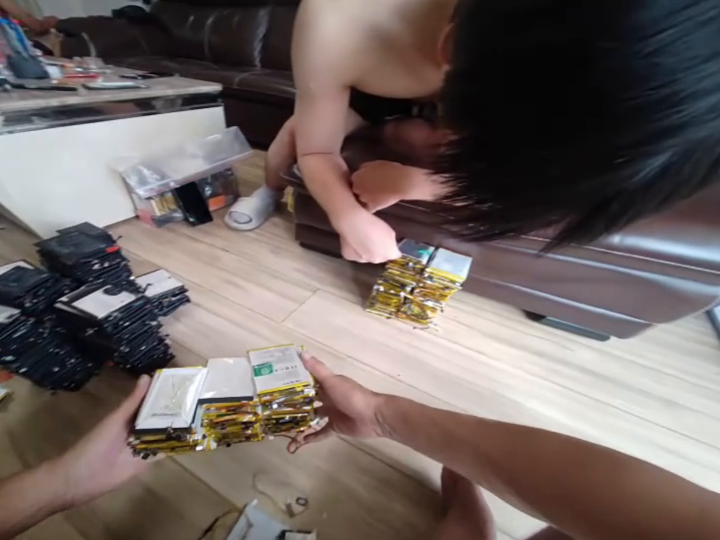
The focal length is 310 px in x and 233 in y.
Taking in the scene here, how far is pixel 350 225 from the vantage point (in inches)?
17.67

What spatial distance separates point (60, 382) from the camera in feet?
1.438

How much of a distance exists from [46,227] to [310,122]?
70.0 cm

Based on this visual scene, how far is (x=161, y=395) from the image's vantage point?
348mm

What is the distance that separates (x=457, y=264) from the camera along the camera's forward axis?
58.6 centimetres

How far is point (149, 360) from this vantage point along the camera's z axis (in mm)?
477

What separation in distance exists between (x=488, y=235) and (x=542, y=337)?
0.529m

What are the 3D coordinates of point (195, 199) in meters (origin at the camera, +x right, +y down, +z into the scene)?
(-0.477, -0.271, 0.842)

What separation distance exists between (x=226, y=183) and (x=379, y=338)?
76.6cm

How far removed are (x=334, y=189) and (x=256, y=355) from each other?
1.102 feet

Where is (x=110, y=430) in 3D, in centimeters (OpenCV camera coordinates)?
(-26.9, 23.0, 31.9)

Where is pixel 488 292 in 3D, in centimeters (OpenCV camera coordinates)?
(28.7, 6.6, 75.5)

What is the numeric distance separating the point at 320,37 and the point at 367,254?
358 millimetres

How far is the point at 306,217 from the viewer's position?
0.701 metres

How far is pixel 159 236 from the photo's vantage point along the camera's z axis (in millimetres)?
814

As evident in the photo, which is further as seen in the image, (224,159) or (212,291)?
(224,159)

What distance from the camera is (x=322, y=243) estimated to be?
2.535 feet

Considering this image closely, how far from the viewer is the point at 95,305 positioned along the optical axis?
0.359m

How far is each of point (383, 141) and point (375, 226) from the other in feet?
1.109
